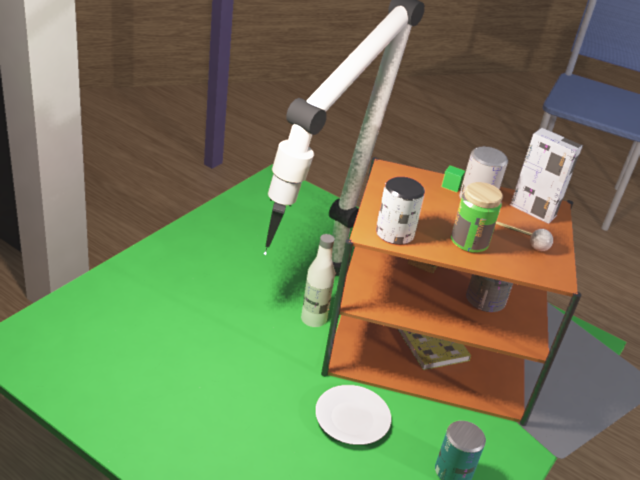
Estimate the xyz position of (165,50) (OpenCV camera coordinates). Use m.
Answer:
(-0.743, -0.911, 3.874)

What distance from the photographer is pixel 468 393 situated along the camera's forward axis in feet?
5.628

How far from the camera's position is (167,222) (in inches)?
121.64

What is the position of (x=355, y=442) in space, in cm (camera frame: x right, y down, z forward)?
(6.9, 39.3, 156.3)

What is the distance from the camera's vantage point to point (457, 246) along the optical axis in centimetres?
153.2

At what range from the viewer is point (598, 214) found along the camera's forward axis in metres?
3.543

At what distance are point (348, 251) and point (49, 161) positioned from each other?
1155mm

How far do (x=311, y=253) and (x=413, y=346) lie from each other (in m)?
0.406

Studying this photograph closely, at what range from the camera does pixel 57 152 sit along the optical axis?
90.44 inches

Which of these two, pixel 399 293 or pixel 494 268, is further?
pixel 399 293

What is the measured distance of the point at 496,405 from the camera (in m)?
1.698

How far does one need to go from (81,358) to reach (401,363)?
67.8cm

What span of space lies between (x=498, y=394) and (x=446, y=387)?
0.370 ft

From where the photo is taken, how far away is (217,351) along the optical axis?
1734 millimetres

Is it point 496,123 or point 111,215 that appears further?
point 496,123

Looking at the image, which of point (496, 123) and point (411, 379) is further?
point (496, 123)

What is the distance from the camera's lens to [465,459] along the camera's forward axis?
147.8cm
